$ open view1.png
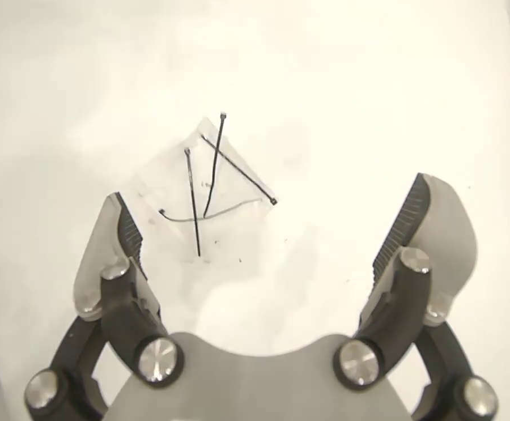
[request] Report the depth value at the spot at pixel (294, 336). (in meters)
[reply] Roughly 0.279 m.
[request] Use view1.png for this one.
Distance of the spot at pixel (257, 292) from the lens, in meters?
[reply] Roughly 0.269 m.
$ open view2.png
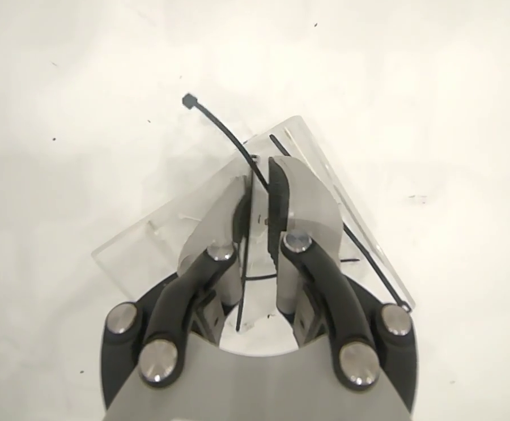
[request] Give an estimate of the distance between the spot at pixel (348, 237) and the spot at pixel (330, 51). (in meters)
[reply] Roughly 0.094 m.
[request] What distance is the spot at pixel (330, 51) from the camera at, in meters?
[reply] Roughly 0.119 m.
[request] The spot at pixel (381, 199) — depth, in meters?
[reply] Roughly 0.142 m.
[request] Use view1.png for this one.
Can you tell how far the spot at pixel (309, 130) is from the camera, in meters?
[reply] Roughly 0.262 m.
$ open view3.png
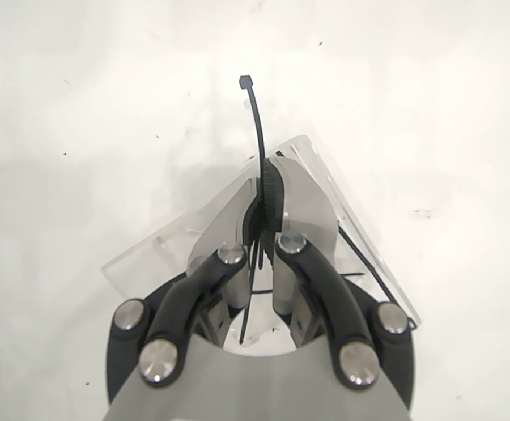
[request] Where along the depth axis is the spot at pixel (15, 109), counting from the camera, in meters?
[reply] Roughly 0.124 m.
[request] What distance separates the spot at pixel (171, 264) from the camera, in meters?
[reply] Roughly 0.149 m.
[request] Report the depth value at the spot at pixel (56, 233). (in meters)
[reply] Roughly 0.143 m.
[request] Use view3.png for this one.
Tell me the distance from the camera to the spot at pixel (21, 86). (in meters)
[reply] Roughly 0.121 m.
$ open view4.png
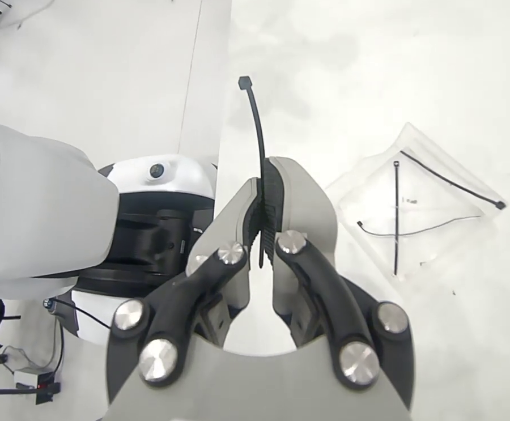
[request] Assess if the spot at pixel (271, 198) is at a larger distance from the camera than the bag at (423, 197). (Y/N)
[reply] N.
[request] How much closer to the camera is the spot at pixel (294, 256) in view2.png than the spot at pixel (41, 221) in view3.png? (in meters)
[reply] 0.055 m.
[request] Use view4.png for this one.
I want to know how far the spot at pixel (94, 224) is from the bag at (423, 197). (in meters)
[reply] Roughly 0.424 m.
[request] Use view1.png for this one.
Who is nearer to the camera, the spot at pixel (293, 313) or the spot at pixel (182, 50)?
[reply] The spot at pixel (182, 50).
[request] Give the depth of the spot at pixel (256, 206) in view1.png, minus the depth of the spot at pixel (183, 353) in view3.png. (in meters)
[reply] 0.197 m.
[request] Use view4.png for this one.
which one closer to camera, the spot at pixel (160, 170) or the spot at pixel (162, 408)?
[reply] The spot at pixel (162, 408).
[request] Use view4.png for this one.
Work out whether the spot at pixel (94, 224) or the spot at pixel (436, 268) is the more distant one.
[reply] The spot at pixel (94, 224).
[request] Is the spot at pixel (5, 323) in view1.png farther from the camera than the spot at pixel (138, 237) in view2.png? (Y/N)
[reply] Y.
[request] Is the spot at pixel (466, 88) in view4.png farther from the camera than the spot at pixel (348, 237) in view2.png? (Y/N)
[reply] Y.
